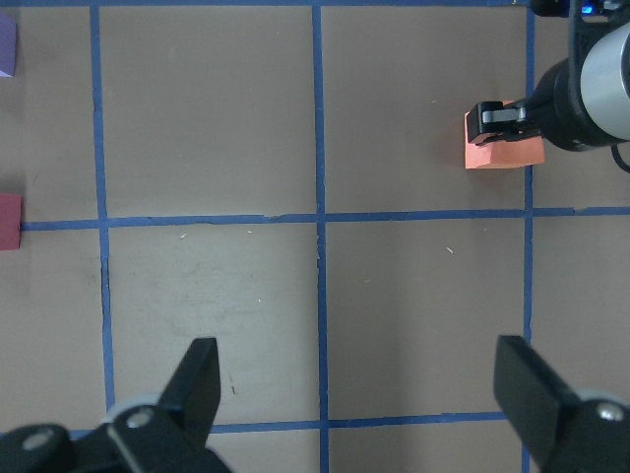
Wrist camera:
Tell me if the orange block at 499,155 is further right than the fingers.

yes

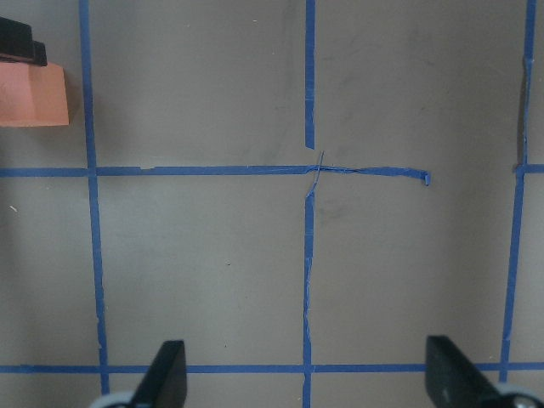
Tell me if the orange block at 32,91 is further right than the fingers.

no

